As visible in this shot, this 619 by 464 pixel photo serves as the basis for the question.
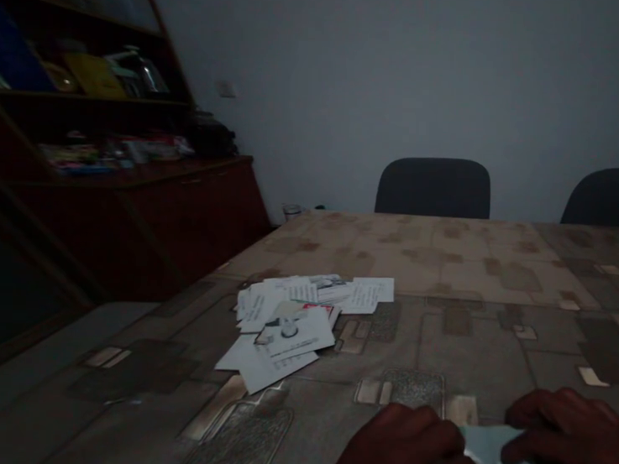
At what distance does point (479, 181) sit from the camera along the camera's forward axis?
0.774 m

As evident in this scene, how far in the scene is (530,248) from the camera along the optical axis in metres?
0.455

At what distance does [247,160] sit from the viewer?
1.821 meters

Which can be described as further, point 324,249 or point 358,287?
point 324,249

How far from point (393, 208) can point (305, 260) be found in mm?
478

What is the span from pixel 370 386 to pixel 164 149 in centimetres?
163.2

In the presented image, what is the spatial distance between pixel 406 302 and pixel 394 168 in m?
0.704

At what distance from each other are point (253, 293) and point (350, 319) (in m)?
0.156

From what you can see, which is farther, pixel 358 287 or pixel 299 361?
pixel 358 287

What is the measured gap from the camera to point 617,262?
34.9cm

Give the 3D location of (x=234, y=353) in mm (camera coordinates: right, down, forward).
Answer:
(-77, 182, 347)

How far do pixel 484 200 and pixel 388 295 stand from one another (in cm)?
65.1

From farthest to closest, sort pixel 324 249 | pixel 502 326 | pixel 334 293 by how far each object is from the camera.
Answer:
pixel 324 249
pixel 334 293
pixel 502 326

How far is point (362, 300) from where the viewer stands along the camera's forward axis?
0.396m

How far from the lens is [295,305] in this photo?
390 mm

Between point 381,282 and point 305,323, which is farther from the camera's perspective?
point 381,282

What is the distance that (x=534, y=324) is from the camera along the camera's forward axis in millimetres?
279

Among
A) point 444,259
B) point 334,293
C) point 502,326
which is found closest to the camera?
point 502,326

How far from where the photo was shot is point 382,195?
36.47 inches

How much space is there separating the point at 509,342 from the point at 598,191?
1649 mm

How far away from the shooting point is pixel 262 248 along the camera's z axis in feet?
2.020

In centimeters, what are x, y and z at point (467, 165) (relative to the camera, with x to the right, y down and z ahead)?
(52.4, -31.3, 79.9)

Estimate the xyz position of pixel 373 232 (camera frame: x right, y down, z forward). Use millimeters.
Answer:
(146, 1, 622)
